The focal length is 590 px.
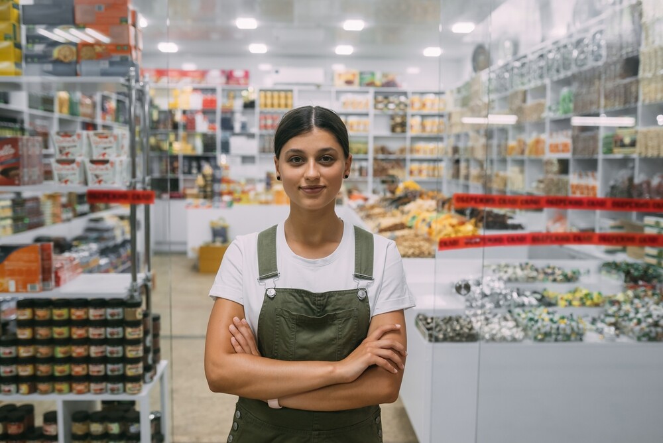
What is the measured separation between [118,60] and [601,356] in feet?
8.06

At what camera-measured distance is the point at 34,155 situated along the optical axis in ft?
8.68

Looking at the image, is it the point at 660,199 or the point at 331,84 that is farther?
the point at 331,84

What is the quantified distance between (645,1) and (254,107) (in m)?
7.51

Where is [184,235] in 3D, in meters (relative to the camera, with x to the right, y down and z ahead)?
(-2.43, 0.24, 9.80)

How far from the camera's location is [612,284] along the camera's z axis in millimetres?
2730

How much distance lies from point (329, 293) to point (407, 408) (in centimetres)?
204

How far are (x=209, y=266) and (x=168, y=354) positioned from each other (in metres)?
4.28

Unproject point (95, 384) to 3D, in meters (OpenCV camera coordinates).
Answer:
(-1.03, 0.71, 2.58)

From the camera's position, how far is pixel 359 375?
1261 mm

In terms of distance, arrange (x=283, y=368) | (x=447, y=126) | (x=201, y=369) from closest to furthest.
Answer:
(x=283, y=368) < (x=201, y=369) < (x=447, y=126)

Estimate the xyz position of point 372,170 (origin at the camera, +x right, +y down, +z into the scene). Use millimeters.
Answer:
(644, -812, 9367)

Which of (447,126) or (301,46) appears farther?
(301,46)

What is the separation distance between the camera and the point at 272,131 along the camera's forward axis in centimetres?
904

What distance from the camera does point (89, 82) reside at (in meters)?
2.56

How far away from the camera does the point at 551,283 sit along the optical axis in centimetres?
292

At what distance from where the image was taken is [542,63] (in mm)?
3527

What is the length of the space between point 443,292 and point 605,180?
0.86m

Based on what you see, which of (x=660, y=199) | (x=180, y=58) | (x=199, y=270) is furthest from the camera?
(x=180, y=58)

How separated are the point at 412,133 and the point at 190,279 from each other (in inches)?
163

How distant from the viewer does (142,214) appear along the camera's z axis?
273 cm

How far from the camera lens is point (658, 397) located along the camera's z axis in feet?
8.17
